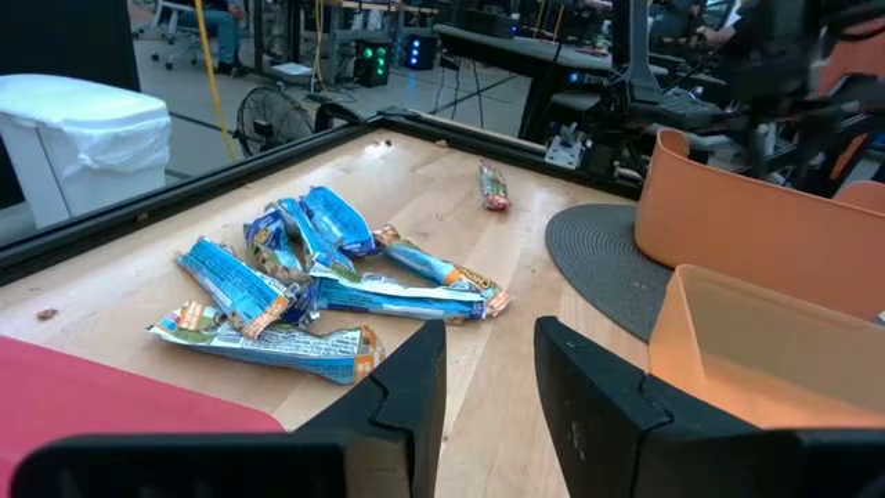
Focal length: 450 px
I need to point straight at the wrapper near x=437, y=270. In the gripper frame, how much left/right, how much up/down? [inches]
Left by 0.7 inches; down by 3.2 inches

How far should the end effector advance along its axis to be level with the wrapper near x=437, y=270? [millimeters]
241 millimeters

